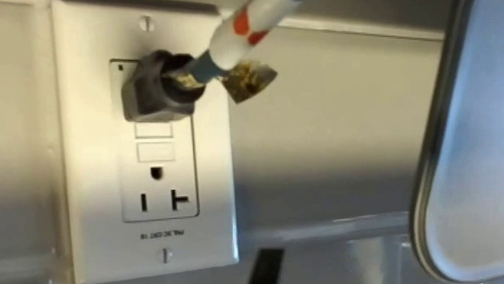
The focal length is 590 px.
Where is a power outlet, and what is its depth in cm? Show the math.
Pixel: (150, 169)
Edge pixels: (63, 142), (229, 128)
Apparent size = sqrt((229 - 63)^2 + (142 - 128)^2) = 167 px
Real size ≈ 6.9 cm
Depth = focal length * real size / apparent size = 590 * 6.9 / 167 = 24.4 cm
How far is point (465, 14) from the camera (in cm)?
15.3
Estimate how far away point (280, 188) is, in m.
0.286
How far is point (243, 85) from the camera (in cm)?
19.7
